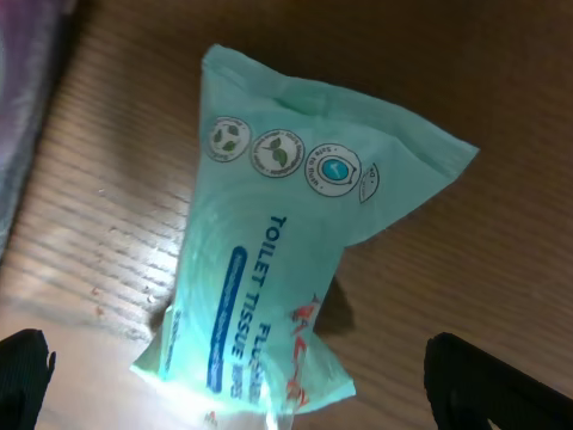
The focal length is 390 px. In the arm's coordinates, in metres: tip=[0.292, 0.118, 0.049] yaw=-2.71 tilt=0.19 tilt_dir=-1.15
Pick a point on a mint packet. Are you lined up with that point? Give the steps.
Mint packet: at (324, 160)
Going straight down, the gripper lands at: (232, 324)
Error right in the picture ≈ 0.025 m
Error up in the picture ≈ 0.045 m
Picture right, in the arm's axes = (cos(yaw), sin(yaw)) = (cos(-2.71), sin(-2.71)) = (-0.908, -0.418)
Picture up, in the arm's axes = (-sin(yaw), cos(yaw)) = (0.418, -0.908)
Move = error right × picture right + error up × picture up = 0.025 × (-0.908, -0.418) + 0.045 × (0.418, -0.908) = (-0.004, -0.051) m
Goal = tip + move = (0.292, 0.118) + (-0.004, -0.051) = (0.288, 0.067) m
Length of the move = √((-0.004)² + (-0.051)²) = 0.051 m
Lined up (within 0.02 m)? 0.051 ≥ 0.02, so no
